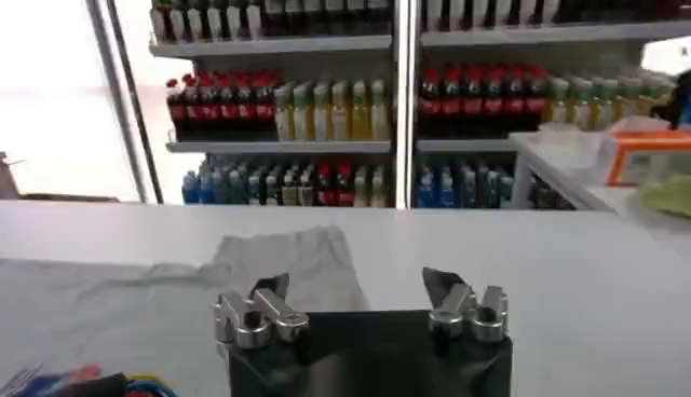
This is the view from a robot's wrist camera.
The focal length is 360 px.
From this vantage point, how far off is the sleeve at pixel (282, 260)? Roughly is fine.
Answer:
About 48 centimetres.
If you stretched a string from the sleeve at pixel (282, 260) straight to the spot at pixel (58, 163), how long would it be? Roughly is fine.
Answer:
Roughly 249 centimetres.
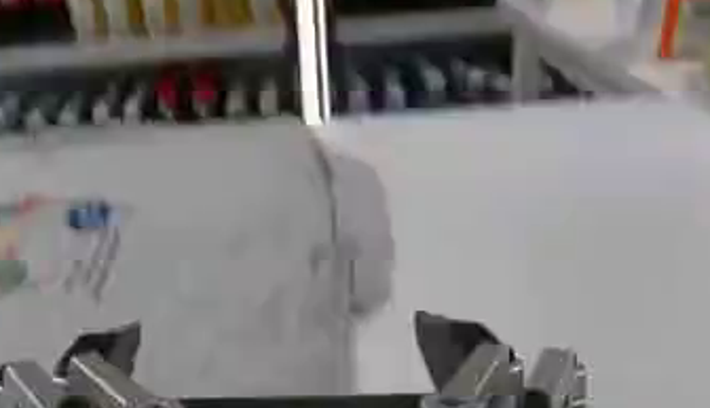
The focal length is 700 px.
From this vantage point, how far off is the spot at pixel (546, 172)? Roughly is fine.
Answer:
About 44 centimetres.
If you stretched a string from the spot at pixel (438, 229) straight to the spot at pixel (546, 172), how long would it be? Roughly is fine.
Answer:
Roughly 9 centimetres.
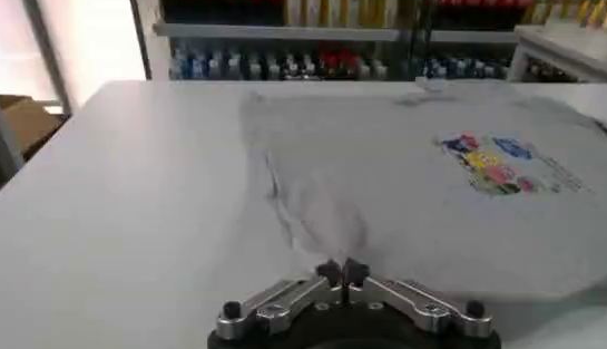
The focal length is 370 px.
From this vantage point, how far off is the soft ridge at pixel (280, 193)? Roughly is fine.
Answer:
About 40 centimetres.
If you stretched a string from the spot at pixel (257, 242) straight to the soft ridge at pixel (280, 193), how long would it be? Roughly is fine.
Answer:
Roughly 7 centimetres.
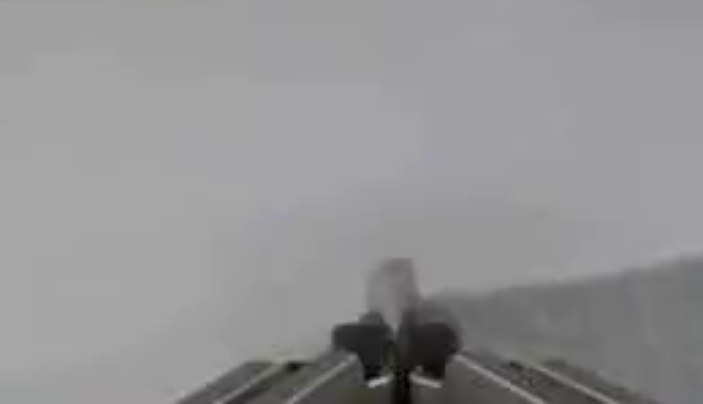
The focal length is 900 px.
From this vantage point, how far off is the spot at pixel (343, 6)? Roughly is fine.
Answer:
About 39 centimetres.
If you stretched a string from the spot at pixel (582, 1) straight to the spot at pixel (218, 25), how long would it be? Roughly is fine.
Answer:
Roughly 17 centimetres.
